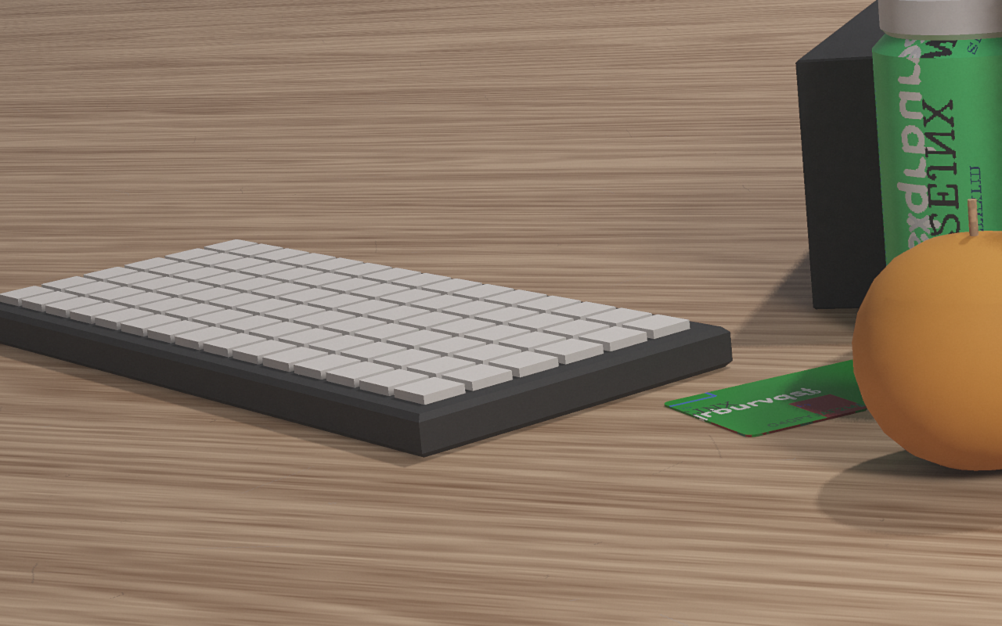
viewer distance to the keyboard at pixel (356, 343) - 915 millimeters
the card at pixel (778, 401) observed depth - 851 millimeters
the spot at pixel (94, 293) depth value - 1043 millimeters
estimated depth of the spot at pixel (759, 182) - 1226 millimeters
estimated depth of the spot at pixel (436, 426) - 829 millimeters
depth to the spot at pixel (506, 278) - 1076 millimeters
sensor-to-spot at pixel (510, 414) distance - 846 millimeters
the spot at pixel (817, 264) depth - 967 millimeters
